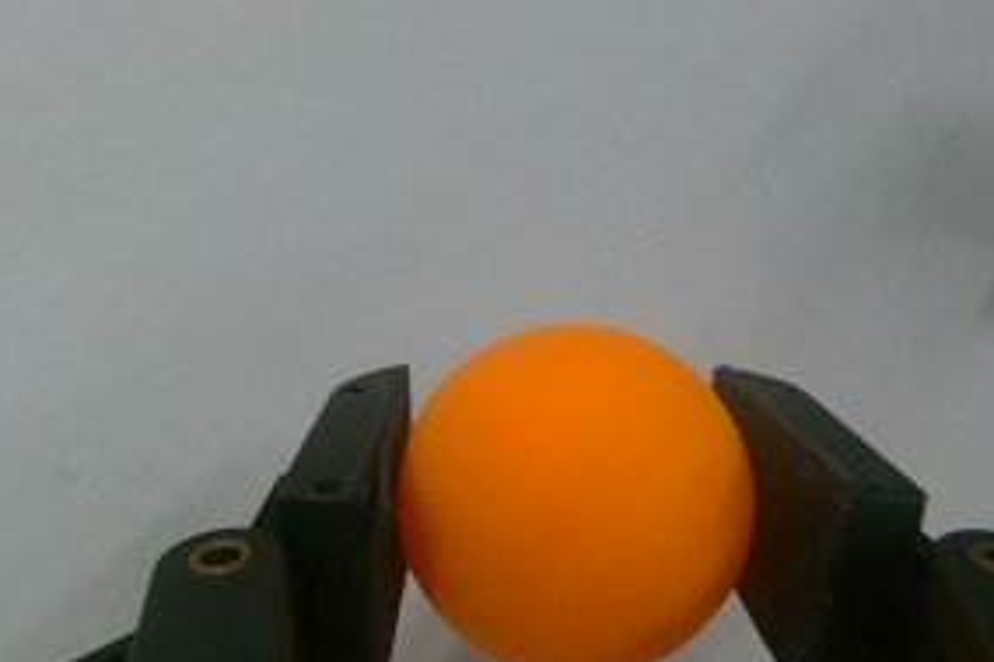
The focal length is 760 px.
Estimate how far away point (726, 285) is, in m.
0.179
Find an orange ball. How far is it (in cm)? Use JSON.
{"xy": [579, 499], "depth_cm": 7.8}
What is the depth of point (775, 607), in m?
0.087
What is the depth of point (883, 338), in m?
0.174
